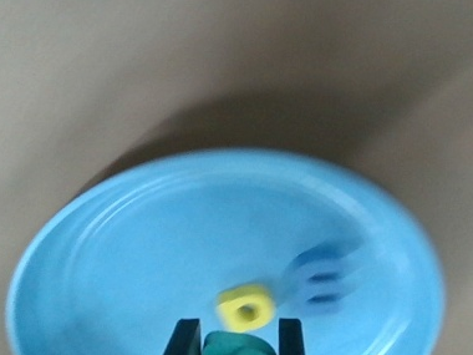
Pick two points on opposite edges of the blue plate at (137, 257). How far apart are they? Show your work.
Actual size ≈ 18.1 cm
Opposite edges: (14, 278), (440, 270)
Size in pixels = √((440 - 14)² + (278 - 270)²) = 426 px
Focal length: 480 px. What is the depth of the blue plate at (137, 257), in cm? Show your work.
Distance from the camera = focal length × actual size / size in pixels = 480 × 18.1 / 426 = 20.4 cm
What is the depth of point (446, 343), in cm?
27.4
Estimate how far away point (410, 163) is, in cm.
21.4
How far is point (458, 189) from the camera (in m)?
0.223
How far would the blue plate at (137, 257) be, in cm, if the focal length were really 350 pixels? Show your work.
Distance from the camera = focal length × actual size / size in pixels = 350 × 18.1 / 426 = 14.9 cm
